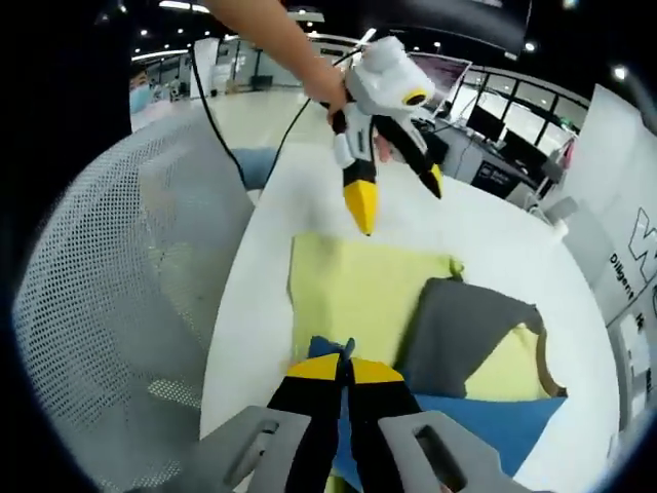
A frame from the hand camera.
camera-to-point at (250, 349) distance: 0.165 metres
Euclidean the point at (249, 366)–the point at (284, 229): 0.171 metres
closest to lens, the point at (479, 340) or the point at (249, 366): the point at (249, 366)
